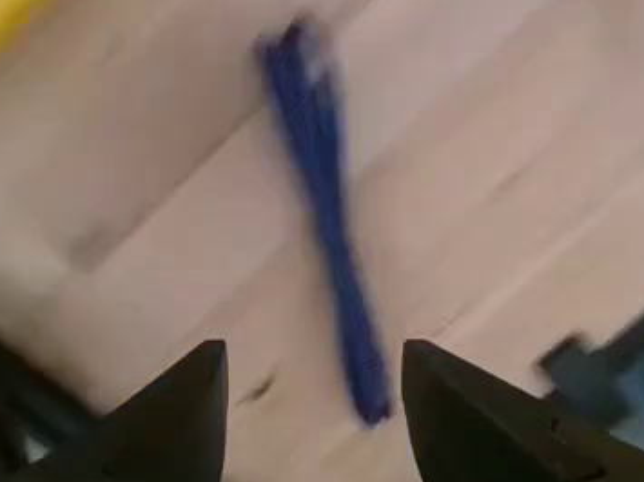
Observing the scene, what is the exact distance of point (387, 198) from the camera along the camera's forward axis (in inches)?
9.79

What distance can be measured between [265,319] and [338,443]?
0.077m

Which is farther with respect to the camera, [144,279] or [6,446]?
[144,279]

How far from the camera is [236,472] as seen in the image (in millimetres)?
274

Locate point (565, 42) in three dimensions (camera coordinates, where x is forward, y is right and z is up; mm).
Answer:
(246, 96, 78)

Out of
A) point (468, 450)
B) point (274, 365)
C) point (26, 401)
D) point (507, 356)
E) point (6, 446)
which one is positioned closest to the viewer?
point (468, 450)

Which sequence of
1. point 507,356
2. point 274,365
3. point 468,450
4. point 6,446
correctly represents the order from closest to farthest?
point 468,450, point 6,446, point 274,365, point 507,356

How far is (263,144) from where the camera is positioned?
0.754ft

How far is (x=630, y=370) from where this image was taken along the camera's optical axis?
304 millimetres

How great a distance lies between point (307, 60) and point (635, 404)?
244 millimetres

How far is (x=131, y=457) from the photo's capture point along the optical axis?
6.2 cm

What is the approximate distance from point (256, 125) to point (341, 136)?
34 millimetres

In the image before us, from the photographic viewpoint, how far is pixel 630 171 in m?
0.271

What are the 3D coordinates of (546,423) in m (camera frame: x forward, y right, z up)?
(0.074, 0.027, -0.022)

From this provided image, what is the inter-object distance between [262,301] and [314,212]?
46 mm

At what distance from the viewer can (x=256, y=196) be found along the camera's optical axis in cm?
23.5

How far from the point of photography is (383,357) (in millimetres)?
267

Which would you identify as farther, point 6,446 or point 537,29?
point 537,29

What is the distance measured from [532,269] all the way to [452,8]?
0.120 m

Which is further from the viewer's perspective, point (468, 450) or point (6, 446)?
point (6, 446)

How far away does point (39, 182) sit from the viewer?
21.3cm

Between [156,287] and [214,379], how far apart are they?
158 millimetres

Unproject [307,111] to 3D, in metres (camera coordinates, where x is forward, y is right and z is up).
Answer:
(0.220, -0.006, 0.048)
